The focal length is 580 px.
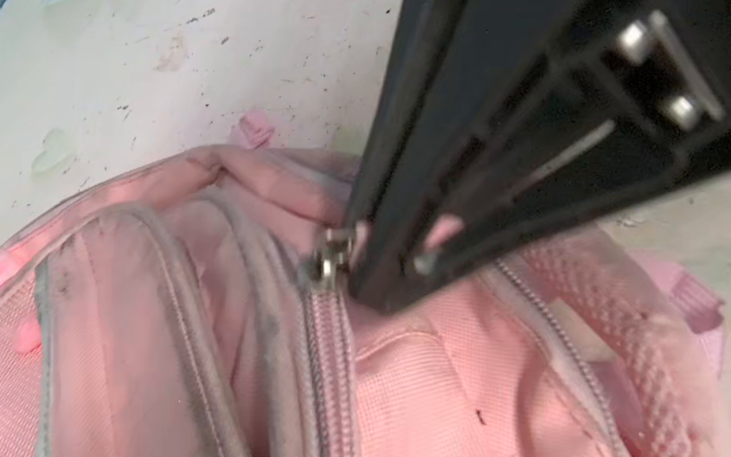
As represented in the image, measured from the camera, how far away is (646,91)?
111 mm

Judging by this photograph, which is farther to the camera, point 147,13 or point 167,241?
point 147,13

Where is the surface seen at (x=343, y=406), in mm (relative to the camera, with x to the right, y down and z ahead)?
(-5, 32, 107)

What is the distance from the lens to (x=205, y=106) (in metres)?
0.360

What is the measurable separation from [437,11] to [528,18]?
0.024 m

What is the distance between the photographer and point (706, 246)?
23.7 centimetres

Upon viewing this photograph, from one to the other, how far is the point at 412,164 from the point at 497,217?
27 mm

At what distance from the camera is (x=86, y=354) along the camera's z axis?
0.159 m

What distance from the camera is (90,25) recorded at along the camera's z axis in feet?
1.454

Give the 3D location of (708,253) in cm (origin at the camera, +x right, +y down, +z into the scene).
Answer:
(12.6, 1.1, 23.5)

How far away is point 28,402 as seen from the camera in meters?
0.180

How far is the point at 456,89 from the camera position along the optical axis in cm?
10.4

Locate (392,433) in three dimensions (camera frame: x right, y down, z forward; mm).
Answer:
(5, 40, 118)

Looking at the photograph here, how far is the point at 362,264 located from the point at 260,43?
277mm

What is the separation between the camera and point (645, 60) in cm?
10.7

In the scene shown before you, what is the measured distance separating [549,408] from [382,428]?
0.133 ft

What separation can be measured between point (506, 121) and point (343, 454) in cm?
6.0

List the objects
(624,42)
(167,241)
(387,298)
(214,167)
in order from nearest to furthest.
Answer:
(624,42), (387,298), (167,241), (214,167)

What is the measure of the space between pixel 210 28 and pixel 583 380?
339 millimetres

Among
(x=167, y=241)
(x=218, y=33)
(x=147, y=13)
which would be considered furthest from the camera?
(x=147, y=13)

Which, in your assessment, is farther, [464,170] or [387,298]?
[387,298]

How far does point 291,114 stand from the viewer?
0.335 m

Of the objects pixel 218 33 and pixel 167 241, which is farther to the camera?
pixel 218 33
